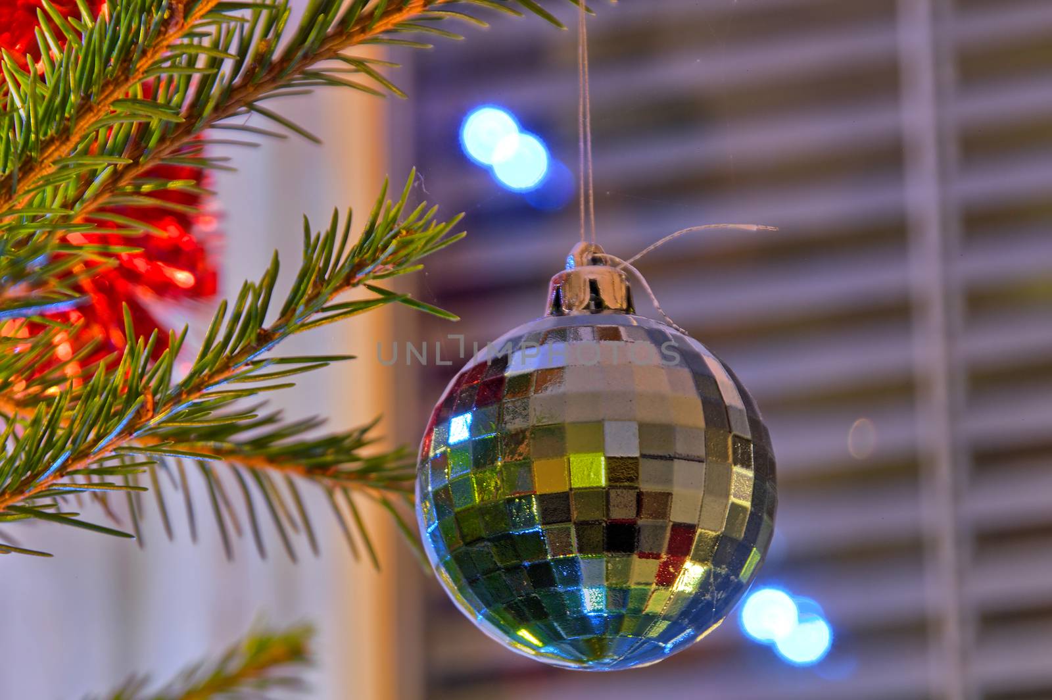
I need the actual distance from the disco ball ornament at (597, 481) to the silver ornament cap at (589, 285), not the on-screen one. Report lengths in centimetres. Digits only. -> 3.4
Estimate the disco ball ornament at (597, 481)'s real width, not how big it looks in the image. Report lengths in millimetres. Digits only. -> 48
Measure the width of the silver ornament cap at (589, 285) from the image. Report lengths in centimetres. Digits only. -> 1.2
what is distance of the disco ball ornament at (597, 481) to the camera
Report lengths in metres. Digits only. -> 0.214
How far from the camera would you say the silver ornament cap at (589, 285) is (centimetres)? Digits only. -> 23.5
